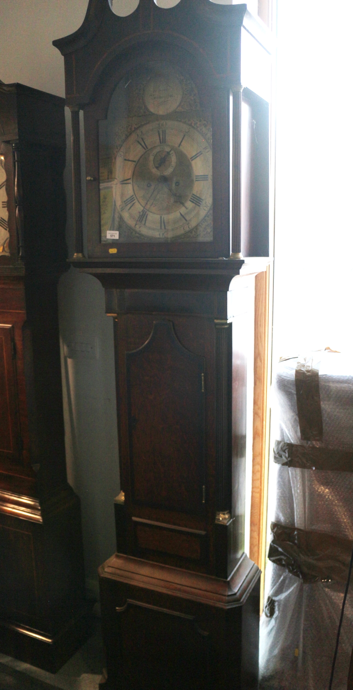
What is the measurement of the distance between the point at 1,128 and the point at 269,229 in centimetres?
91

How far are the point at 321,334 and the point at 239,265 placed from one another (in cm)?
58

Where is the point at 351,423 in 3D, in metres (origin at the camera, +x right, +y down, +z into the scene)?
(0.47, 0.21, 1.44)

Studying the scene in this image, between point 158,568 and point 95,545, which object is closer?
point 158,568

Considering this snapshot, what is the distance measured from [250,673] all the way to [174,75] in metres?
1.65

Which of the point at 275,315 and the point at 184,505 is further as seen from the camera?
the point at 275,315

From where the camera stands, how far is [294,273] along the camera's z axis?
174 cm

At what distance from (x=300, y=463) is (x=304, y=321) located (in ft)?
1.57

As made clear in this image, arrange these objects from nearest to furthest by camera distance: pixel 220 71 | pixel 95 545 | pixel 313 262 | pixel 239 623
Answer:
pixel 220 71 < pixel 239 623 < pixel 313 262 < pixel 95 545

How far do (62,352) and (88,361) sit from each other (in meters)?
0.13

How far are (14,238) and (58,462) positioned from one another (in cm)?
83

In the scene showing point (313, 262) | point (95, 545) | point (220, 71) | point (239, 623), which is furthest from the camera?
point (95, 545)

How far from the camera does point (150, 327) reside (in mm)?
1456

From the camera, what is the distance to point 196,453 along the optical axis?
57.1 inches

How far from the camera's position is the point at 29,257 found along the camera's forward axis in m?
1.74

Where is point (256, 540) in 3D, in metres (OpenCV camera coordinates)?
(0.29, 0.71, 1.93)

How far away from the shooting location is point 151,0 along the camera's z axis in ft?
4.19

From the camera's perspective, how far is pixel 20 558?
75.0 inches

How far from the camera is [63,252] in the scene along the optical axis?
1.89m

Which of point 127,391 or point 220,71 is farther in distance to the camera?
point 127,391

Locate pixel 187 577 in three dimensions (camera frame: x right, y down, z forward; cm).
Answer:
(3, 66, 151)

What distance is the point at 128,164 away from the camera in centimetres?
138

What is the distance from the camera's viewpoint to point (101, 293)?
1934 millimetres
